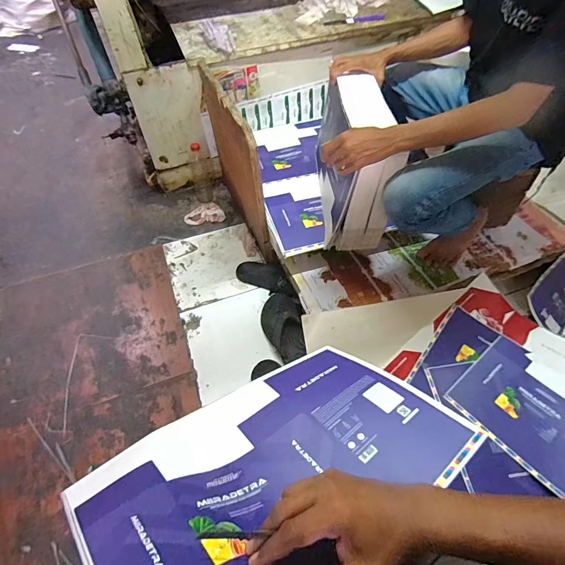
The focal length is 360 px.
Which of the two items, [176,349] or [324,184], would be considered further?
[324,184]

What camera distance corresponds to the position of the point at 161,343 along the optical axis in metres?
0.996

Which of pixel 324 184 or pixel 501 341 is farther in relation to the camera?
pixel 324 184

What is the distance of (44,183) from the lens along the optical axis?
1.458m

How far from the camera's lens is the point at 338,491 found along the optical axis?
32.2 cm

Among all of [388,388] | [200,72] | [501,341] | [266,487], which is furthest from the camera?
[200,72]

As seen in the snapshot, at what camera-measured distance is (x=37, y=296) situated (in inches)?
43.06

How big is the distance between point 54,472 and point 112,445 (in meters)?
0.134

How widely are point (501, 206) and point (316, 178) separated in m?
0.540

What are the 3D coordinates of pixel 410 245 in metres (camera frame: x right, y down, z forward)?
(0.380, -0.109, 1.061)

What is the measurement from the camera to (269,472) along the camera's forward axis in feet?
1.455

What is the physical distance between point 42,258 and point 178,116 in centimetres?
66.5

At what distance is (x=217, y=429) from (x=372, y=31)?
137.5 centimetres

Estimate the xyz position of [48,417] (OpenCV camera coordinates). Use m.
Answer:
(-0.570, 0.330, 0.870)

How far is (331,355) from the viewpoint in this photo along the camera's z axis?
0.622 metres

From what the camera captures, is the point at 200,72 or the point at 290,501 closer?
the point at 290,501

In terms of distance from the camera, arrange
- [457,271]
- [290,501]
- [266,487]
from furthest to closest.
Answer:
[457,271] > [266,487] > [290,501]

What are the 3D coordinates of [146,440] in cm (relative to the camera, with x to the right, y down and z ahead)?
(-18.3, 21.2, 47.9)

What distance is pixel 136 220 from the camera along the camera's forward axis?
130.3 cm

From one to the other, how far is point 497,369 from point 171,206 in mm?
1173

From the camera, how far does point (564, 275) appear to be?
1060mm

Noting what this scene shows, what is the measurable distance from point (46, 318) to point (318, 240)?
0.823m

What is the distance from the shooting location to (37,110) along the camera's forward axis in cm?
180.6
